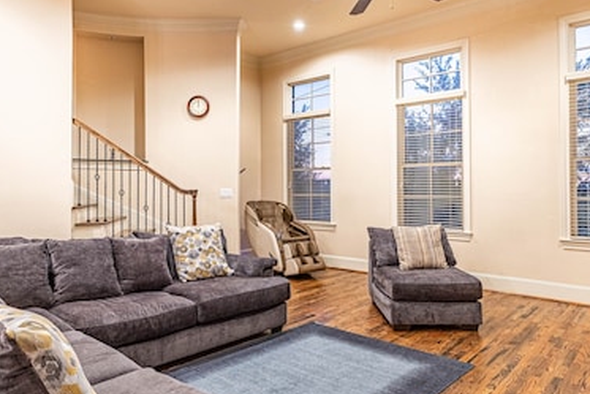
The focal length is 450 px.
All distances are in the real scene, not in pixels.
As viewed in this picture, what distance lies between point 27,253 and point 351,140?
4591 mm

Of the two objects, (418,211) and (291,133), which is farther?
(291,133)

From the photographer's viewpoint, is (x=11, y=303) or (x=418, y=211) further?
(x=418, y=211)

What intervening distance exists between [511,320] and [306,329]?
1.92 metres

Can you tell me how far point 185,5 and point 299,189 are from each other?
10.8ft

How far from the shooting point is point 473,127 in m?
5.38

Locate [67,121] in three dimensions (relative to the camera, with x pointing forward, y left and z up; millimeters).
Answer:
(4051, 2105, 705)

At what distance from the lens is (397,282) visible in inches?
152

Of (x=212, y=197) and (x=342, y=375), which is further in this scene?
(x=212, y=197)

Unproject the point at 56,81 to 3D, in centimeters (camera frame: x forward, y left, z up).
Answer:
(399, 218, 106)

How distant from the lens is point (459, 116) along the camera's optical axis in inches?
218

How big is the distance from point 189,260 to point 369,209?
3307 mm

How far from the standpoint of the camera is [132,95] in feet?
20.3

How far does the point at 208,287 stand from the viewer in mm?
3421

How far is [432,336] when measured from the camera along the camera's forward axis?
3739mm

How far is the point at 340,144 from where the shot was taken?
663 centimetres

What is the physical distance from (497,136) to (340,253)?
108 inches

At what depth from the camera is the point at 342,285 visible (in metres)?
5.60

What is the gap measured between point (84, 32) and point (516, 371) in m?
5.90

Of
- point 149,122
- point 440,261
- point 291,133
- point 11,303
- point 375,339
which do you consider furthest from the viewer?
point 291,133

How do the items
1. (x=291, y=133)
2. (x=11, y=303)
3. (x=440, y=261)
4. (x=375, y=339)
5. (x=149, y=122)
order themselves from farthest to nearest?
(x=291, y=133) → (x=149, y=122) → (x=440, y=261) → (x=375, y=339) → (x=11, y=303)

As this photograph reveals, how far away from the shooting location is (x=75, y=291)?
3.01 metres

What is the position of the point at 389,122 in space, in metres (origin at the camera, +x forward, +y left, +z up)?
(6.10, -1.30, 1.03)
